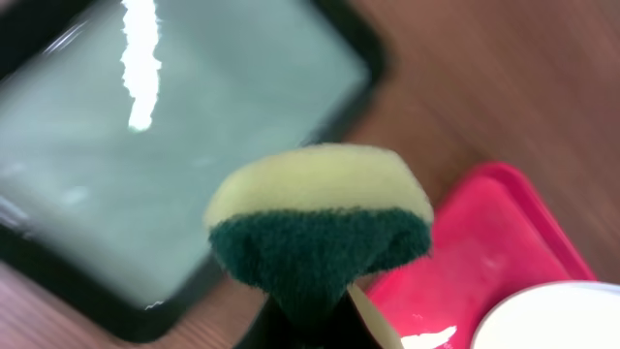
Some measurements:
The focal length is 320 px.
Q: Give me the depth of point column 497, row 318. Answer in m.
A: 0.306
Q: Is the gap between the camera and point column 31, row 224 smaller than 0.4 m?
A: yes
